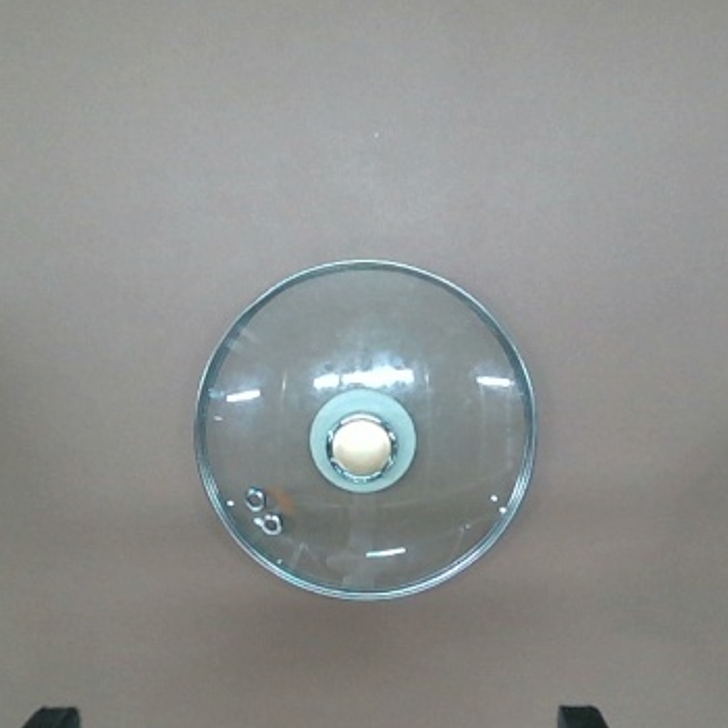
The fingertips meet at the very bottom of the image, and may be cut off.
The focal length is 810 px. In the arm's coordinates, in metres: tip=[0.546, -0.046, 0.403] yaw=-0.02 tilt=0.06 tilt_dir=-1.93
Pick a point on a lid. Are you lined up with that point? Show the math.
Lid: pixel (369, 421)
Where the gripper would land: (367, 442)
Error right in the image: about 0.002 m
Error up in the image: about 0.012 m
Image right, in the arm's axes = (cos(yaw), sin(yaw)) = (cos(-0.02), sin(-0.02)) = (1.000, -0.020)
Image up, in the arm's axes = (-sin(yaw), cos(yaw)) = (0.020, 1.000)
Move = error right * image right + error up * image up = 0.002 * (1.000, -0.020) + 0.012 * (0.020, 1.000) = (0.002, 0.012) m
New position = tip + move = (0.546, -0.046) + (0.002, 0.012) = (0.548, -0.034) m
Length of the move = sqrt(0.002^2 + 0.012^2) = 0.012 m
Lined up (within 0.02 m)? 0.012 < 0.02, so yes
